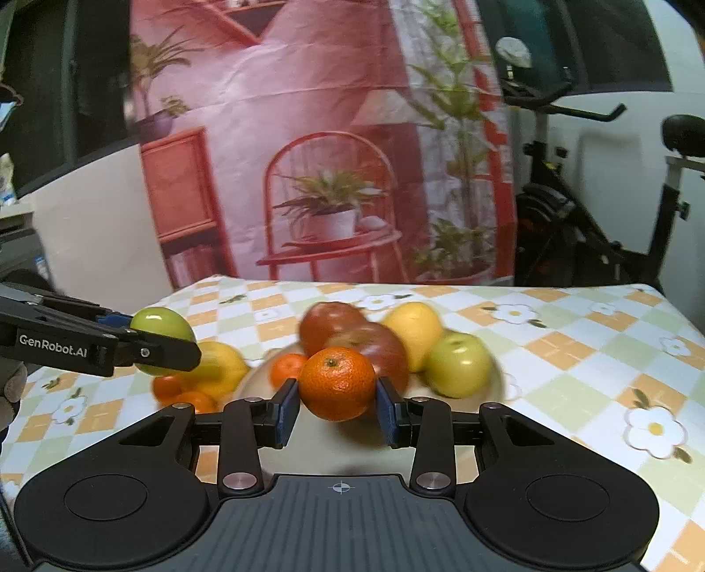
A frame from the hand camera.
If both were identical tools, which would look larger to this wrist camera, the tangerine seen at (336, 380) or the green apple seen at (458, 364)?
The tangerine.
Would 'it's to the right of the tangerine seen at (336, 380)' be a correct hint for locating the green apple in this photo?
Yes.
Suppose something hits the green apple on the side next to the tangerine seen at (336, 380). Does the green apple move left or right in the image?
Right.
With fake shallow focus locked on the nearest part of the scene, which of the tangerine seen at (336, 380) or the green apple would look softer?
The green apple.
